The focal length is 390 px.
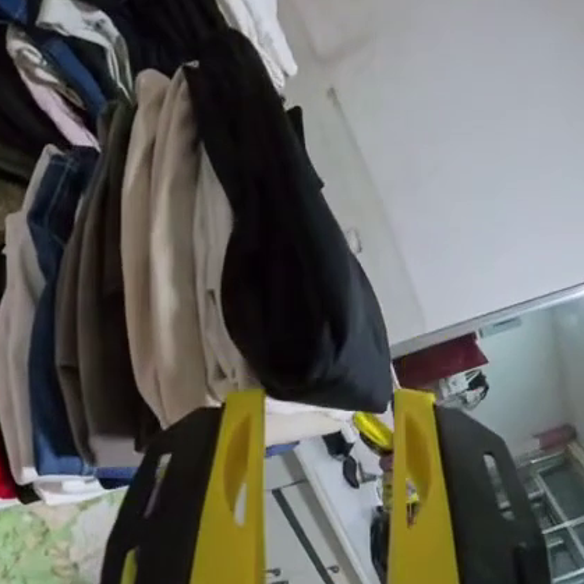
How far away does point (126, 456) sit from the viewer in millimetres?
215

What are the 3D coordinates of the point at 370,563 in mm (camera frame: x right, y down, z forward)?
(301, 1085, 1298)

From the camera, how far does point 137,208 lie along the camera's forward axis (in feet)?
0.76

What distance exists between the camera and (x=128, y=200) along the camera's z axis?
233 millimetres

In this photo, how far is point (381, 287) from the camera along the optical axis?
154.8cm

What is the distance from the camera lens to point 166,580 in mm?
59

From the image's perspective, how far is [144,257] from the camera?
8.79 inches

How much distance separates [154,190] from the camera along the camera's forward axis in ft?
0.75

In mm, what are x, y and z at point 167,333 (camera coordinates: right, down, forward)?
(-63, 19, 196)

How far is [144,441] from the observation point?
21.8cm

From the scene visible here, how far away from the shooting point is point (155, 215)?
0.22m
